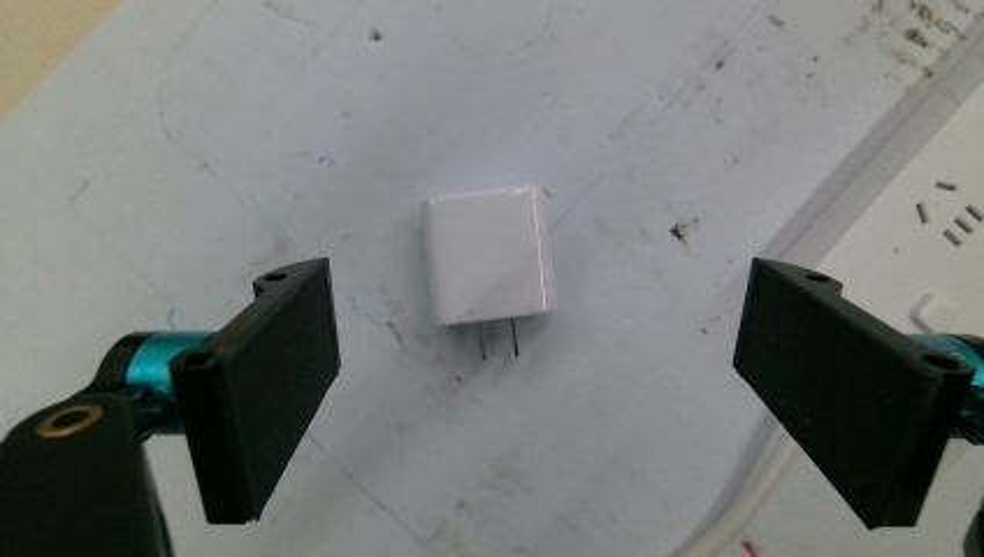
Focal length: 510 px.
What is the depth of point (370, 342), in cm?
21.1
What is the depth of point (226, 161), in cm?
21.4
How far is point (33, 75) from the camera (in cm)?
21.5
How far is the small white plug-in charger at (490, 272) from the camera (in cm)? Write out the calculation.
Physical span ≈ 4.5 cm
Edges: (430, 278), (553, 266)
Span in the image = sqrt((553 - 430)^2 + (278 - 266)^2) = 124 px
Depth = focal length * physical span / span in the image = 510 * 4.5 / 124 = 18.5 cm
